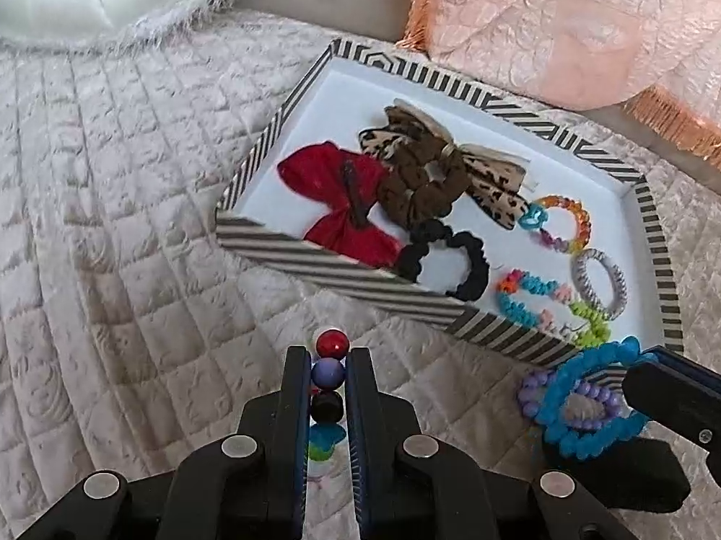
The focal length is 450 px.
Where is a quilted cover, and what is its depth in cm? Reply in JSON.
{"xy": [39, 313], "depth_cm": 21.4}
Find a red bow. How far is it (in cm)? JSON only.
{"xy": [328, 174], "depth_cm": 29.0}
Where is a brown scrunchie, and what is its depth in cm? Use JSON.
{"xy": [411, 197], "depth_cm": 28.6}
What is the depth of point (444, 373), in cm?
24.3
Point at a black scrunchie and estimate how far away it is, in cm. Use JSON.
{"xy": [428, 232], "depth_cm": 27.3}
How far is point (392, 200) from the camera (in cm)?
28.7
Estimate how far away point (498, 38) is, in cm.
43.0
